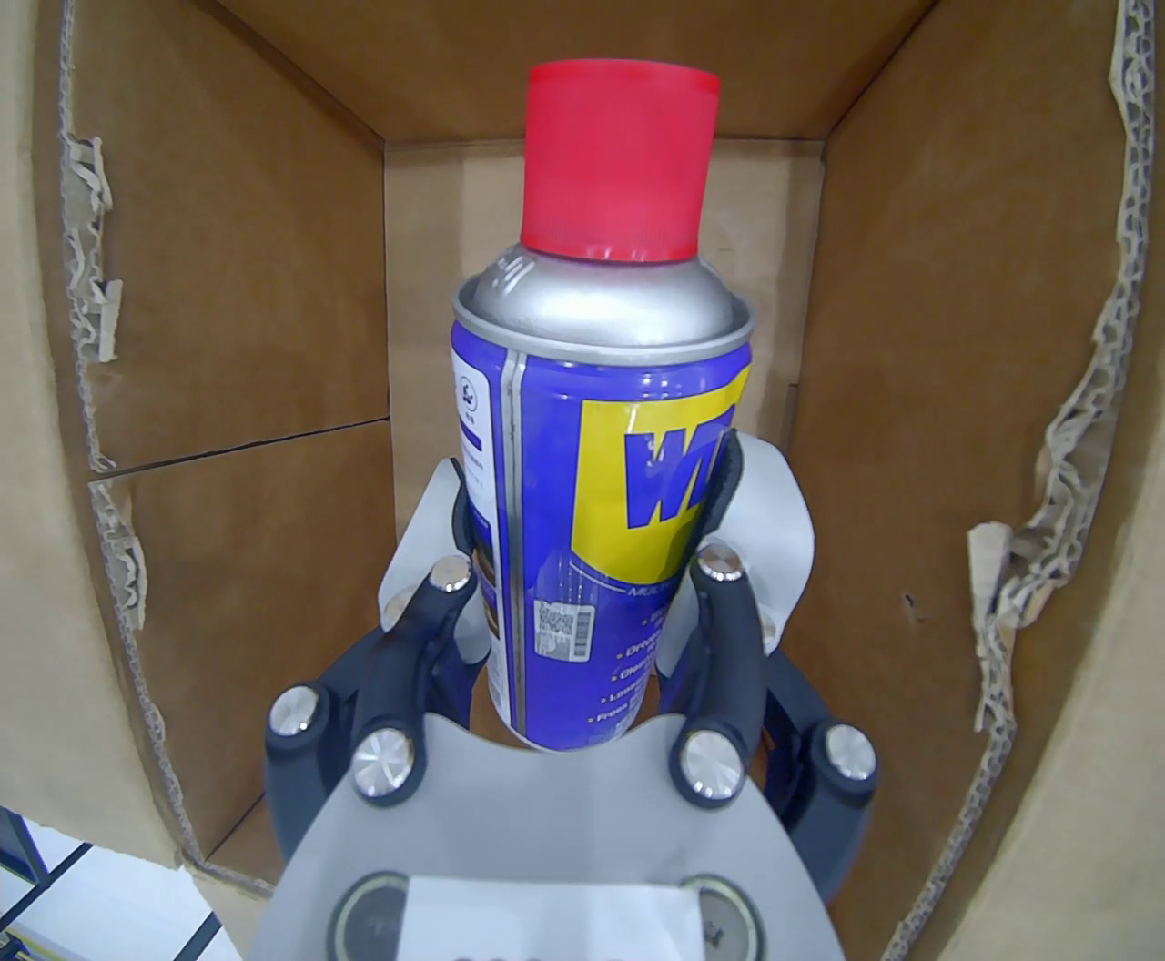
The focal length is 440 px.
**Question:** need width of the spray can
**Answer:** Probably around 5.4 cm.

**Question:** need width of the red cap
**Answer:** Probably around 3.1 cm.

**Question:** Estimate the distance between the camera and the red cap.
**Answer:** About 6.2 cm from the camera.

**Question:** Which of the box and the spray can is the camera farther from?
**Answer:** The box, I'd say.

